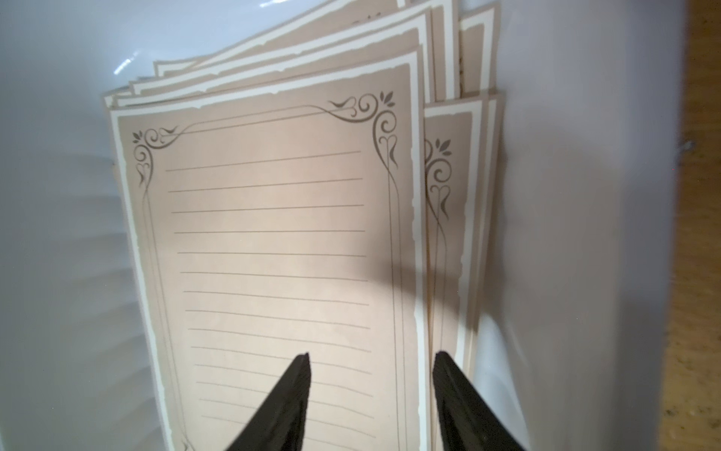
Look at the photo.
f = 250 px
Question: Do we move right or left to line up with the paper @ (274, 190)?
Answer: Left.

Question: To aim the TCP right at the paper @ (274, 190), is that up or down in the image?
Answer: Up.

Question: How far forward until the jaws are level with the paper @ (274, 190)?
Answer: ~6.3 centimetres.

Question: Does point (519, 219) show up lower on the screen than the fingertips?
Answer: No.

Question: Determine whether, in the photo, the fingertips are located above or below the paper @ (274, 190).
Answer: Below.

